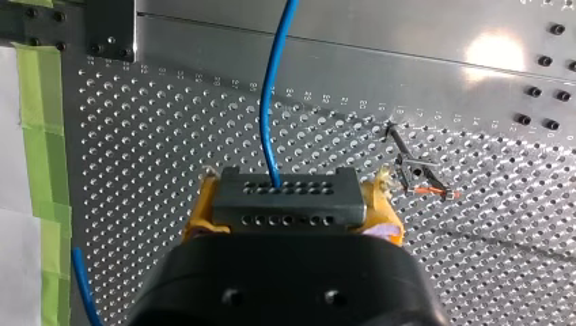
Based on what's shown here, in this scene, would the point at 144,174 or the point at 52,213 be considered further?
the point at 52,213

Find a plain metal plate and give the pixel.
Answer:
[340,50]

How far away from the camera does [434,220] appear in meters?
0.474

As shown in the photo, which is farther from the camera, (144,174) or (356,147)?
(144,174)

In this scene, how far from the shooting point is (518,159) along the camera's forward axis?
441 millimetres

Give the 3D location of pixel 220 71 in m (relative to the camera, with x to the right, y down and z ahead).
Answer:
(-0.071, -0.103, 0.437)

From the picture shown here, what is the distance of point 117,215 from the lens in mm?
513

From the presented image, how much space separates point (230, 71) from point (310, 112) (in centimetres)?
9.6

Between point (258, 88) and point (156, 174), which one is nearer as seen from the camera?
point (258, 88)

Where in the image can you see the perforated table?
(169, 136)

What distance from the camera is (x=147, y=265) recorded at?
1.760 ft

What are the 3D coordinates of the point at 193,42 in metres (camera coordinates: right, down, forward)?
(-0.098, -0.131, 0.428)

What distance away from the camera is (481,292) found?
19.90 inches

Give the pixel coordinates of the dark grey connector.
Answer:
[285, 211]

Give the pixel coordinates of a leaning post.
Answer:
[400,146]

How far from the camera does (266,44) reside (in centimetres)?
42.3

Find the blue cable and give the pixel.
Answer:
[265,102]

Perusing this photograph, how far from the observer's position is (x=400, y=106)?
1.418 ft

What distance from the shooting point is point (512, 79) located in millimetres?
412

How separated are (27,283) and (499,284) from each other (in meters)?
0.628

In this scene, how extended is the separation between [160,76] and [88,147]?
127 mm

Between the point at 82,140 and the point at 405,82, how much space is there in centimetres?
37.1
